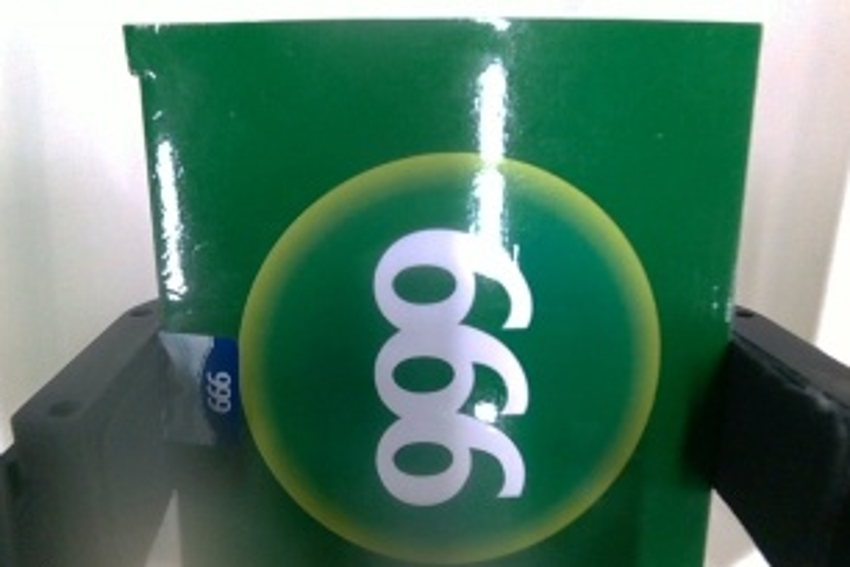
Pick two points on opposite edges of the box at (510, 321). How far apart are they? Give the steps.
Actual size ≈ 7.4 cm
Opposite edges: (165, 321), (729, 321)
Size in pixels = 729 − 165 = 564 px
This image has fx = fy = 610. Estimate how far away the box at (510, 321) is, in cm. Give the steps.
Depth = focal length × actual size / size in pixels = 610 × 7.4 / 564 = 8.0 cm
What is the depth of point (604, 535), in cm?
8.3
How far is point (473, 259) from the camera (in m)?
0.075
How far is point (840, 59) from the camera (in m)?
0.233
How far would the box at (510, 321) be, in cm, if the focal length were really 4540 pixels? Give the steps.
Depth = focal length × actual size / size in pixels = 4540 × 7.4 / 564 = 59.6 cm
